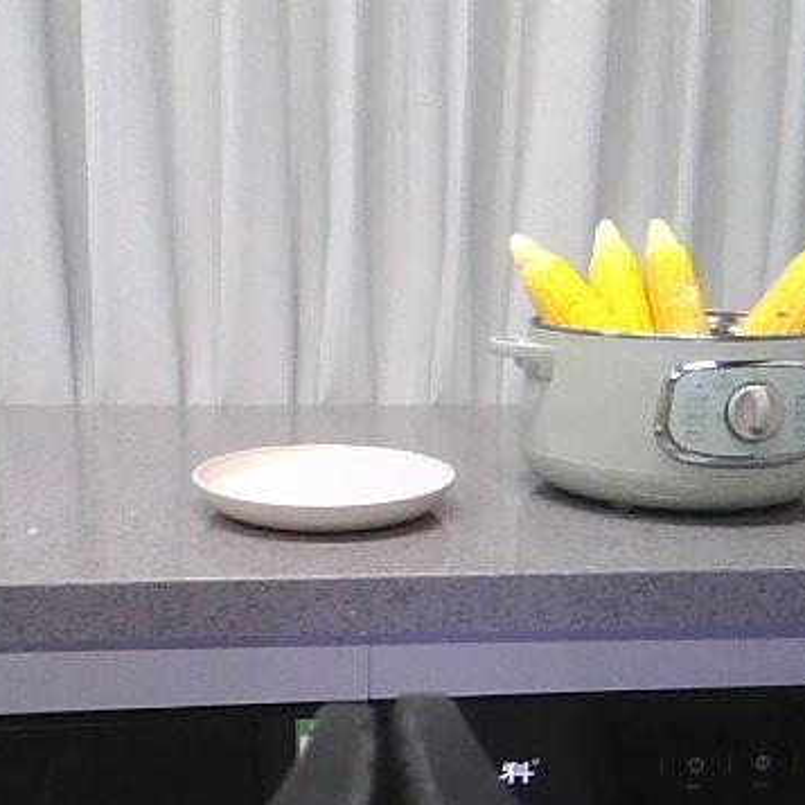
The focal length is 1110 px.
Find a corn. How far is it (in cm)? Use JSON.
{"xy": [794, 305], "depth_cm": 86.2}
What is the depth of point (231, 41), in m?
1.172
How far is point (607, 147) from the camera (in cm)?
125.3
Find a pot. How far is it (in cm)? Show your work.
Position in the image: (700, 422)
Endpoints: (678, 337), (678, 508)
Apparent size = 508 − 337 = 171 px
Actual size ≈ 12.1 cm
Distance = focal length × actual size ÷ apparent size = 1110 × 12.1 ÷ 171 = 78.5 cm
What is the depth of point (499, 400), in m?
1.317
